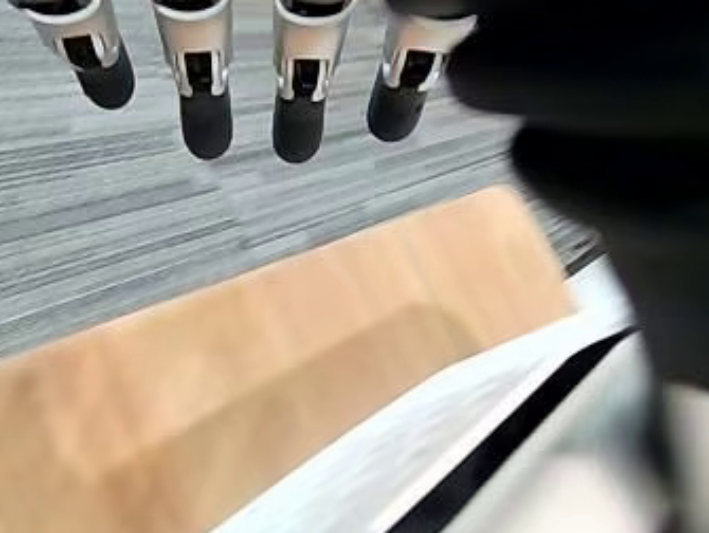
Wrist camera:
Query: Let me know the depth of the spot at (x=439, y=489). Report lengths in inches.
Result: 4.6 in
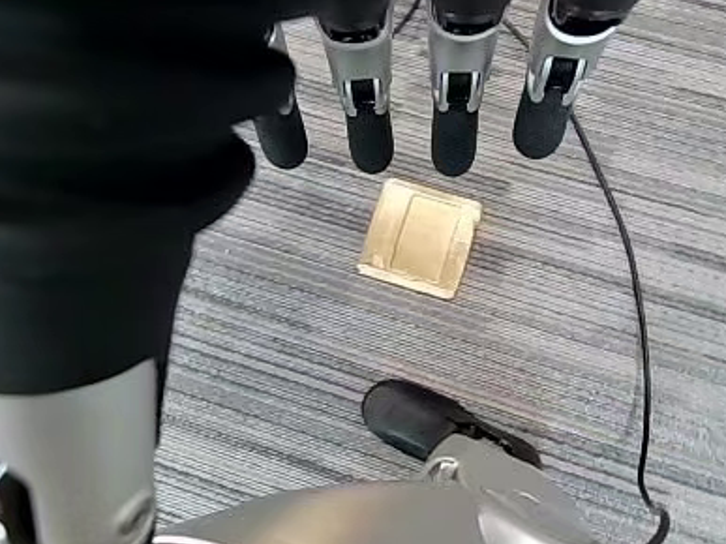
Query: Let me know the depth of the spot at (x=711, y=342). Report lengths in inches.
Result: 22.2 in
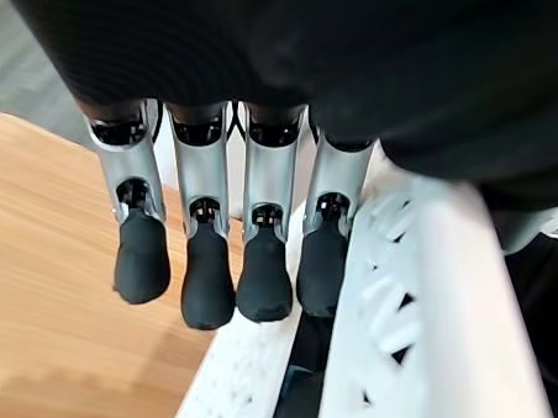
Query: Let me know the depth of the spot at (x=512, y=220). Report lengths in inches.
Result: 3.3 in
